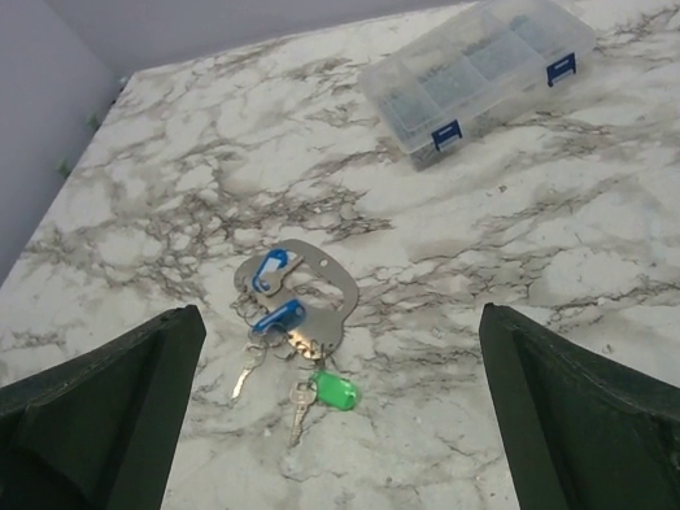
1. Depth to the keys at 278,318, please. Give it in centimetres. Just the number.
45.9
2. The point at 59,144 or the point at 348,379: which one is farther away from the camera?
point at 59,144
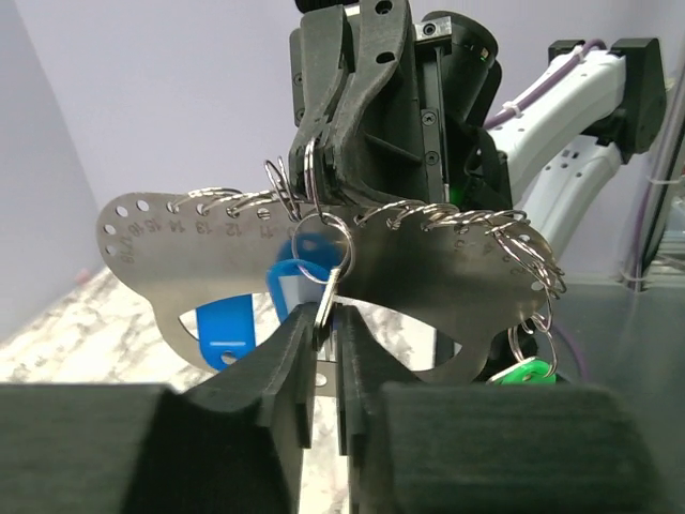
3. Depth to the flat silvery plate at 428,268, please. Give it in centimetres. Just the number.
12.9
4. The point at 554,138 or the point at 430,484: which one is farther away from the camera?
point at 554,138
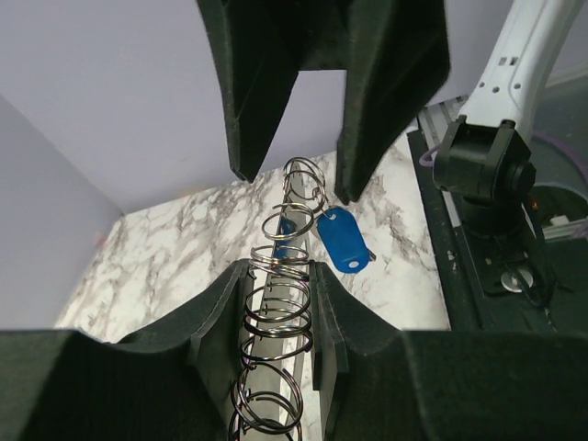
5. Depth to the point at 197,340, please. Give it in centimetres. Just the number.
7.0
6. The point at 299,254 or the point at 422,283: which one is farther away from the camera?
point at 422,283
